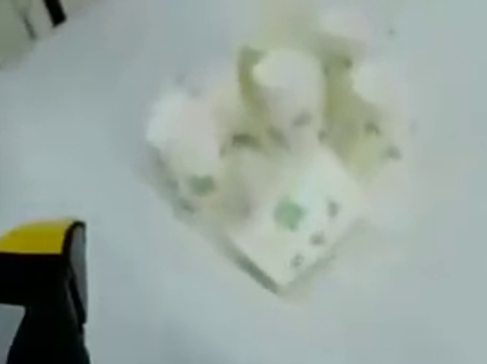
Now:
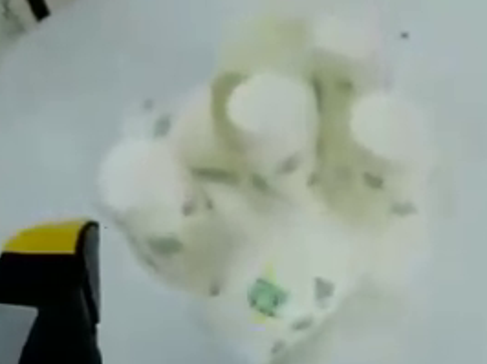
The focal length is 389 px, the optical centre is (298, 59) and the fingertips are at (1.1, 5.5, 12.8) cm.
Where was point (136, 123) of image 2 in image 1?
[171, 91]
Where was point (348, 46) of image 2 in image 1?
[349, 29]
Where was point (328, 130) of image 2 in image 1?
[333, 98]
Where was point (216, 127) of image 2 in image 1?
[242, 89]
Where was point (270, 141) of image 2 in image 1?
[288, 95]
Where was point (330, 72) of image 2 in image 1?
[333, 53]
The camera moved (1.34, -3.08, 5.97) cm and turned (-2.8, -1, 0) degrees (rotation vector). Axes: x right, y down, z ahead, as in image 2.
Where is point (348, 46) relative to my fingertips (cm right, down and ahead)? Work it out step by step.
In image 1: (349, 29)
Lens distortion: small
Corrected for the turn = (349, 29) rotated by (2.8, 1, 0) degrees = (356, 10)
Disparity in y = 10 - 46 = -36 px
Pixels from centre = 10 - 59 = -49 px
Depth = (focal length · move down - pixels from centre · move ahead) / disparity = (389 · (-3.08) - (-49) · 5.97) / (-36) = (-1198.12 - (-292.53)) / (-36) = -905.59 / (-36) = 25.2 cm
Right of the camera = (x - centre x) · depth / focal length = (348 - 298) · 25.2 / 389 = 3.2 cm
Down from the camera = (y - centre y) · depth / focal length = (46 - 59) · 25.2 / 389 = -0.8 cm
From the fingertips = (right, down, depth) - fingertips = (3.2, -0.8, 25.2) - (1.1, 5.5, 12.8) = (2.1, -6.3, 12.4) cm
Between the fingers? no
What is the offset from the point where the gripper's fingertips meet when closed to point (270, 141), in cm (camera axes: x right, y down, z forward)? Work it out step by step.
In image 1: (288, 95)
Lens distortion: small
Corrected for the turn = (288, 95) rotated by (2.8, 1, 0) degrees = (295, 76)
Disparity in y = 76 - 141 = -65 px
Pixels from centre = 76 - 59 = 17 px
Depth = (focal length · move down - pixels from centre · move ahead) / disparity = (389 · (-3.08) - 17 · 5.97) / (-65) = (-1198.12 - 101.49) / (-65) = -1299.61 / (-65) = 20.0 cm
Right of the camera = (x - centre x) · depth / focal length = (270 - 298) · 20.0 / 389 = -1.4 cm
Down from the camera = (y - centre y) · depth / focal length = (141 - 59) · 20.0 / 389 = 4.2 cm
From the fingertips = (right, down, depth) - fingertips = (-1.4, 4.2, 20.0) - (1.1, 5.5, 12.8) = (-2.5, -1.3, 7.2) cm
Between the fingers? no
